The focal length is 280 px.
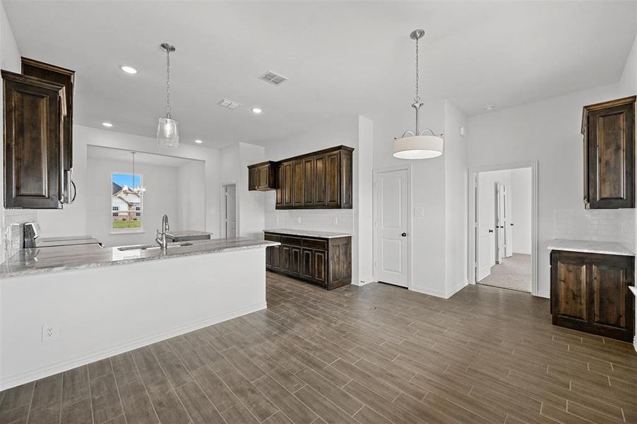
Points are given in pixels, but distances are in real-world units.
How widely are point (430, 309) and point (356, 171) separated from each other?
2500 millimetres

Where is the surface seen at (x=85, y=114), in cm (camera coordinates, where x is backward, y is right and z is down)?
(-494, -405, -170)

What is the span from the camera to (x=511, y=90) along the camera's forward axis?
12.8 ft

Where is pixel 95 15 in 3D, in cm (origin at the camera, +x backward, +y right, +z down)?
(-245, -193, -170)

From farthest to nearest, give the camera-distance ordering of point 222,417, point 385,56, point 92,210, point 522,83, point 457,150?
1. point 92,210
2. point 457,150
3. point 522,83
4. point 385,56
5. point 222,417

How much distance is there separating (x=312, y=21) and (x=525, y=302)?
4.49 metres

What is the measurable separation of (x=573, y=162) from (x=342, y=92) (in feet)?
11.1

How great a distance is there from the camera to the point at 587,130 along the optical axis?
306 cm

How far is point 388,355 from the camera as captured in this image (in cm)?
262

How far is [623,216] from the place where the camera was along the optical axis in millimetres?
3377

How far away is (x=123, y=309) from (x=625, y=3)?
5101 mm

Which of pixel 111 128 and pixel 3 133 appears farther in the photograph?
pixel 111 128

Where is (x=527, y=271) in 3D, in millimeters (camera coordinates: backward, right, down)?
(-6027, 4451, 1253)

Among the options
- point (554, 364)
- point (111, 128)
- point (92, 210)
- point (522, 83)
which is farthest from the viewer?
point (92, 210)

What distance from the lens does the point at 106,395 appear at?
2084 millimetres

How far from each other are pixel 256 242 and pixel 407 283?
2645 mm

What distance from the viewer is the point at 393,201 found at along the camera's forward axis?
16.3ft

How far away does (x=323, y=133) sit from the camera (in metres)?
5.56

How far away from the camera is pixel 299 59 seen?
3152 mm

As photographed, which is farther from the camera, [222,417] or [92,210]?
[92,210]

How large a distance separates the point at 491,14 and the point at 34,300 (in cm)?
447

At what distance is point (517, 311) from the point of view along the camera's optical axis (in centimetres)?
371

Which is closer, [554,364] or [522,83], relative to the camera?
[554,364]
